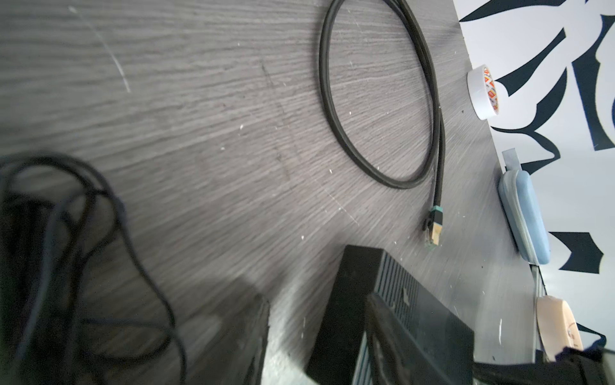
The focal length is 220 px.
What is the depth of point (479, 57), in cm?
46.9
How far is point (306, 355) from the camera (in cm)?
11.0
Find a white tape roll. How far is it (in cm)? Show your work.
Position in the image: (481, 87)
Edge pixels: (476, 68), (488, 117)
Apparent size = sqrt((488 - 476)^2 + (117 - 68)^2) = 50 px
True size: about 8.7 cm
Depth = focal length * true size / apparent size = 220 * 8.7 / 50 = 38.3 cm
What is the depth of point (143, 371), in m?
0.071
